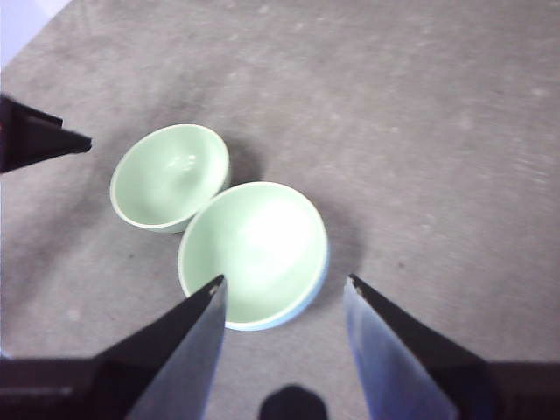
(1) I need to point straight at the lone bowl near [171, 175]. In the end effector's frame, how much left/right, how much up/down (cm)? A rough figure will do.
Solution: left: 15 cm, then down: 7 cm
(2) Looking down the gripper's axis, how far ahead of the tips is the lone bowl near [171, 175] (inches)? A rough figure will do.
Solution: about 14 in
